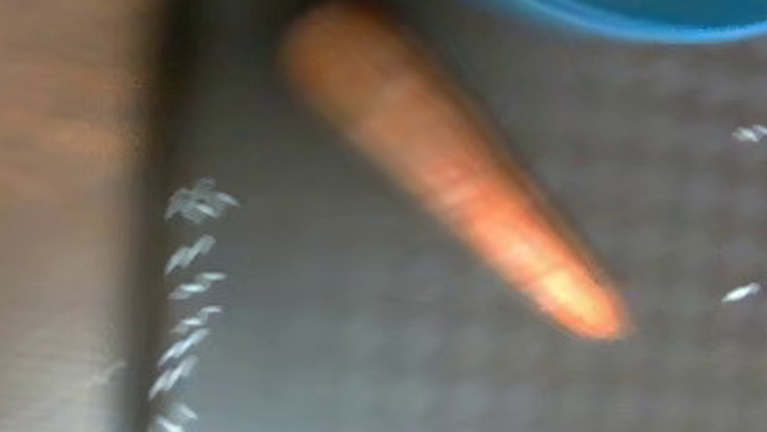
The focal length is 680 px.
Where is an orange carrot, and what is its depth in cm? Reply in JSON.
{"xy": [364, 75], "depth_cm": 18.7}
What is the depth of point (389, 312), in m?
0.202
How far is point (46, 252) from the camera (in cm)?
18.9
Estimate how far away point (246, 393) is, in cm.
19.7
